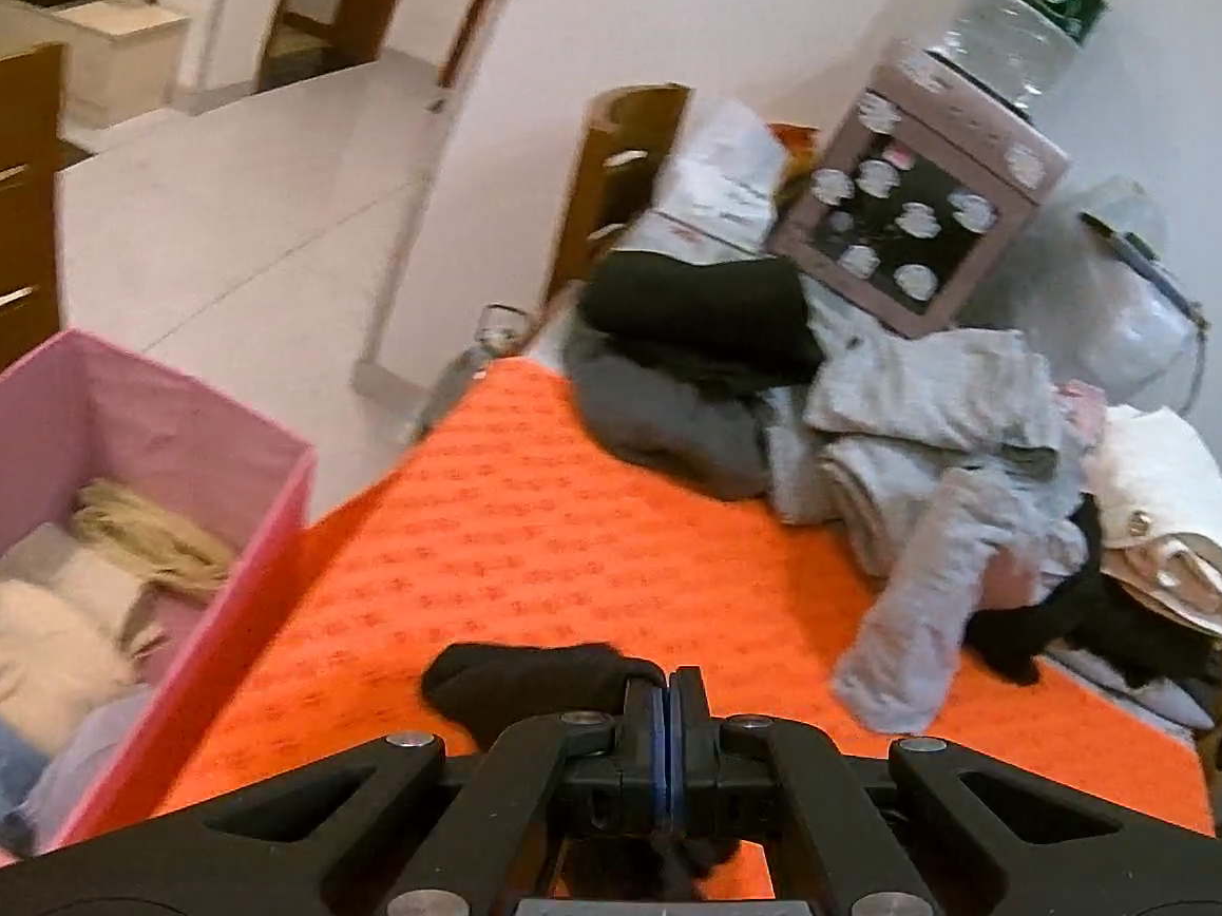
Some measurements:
Given the location of the pink box @ (79, 409), what camera-frame translation (left/right, up/down, forward/back) would bring the black garment @ (729, 328) to it? I need it in mm. left: 604 millimetres / down: 40 millimetres / forward: 35 millimetres
Is the black garment @ (729, 328) narrower than a width of 70 millimetres? Return a boolean. false
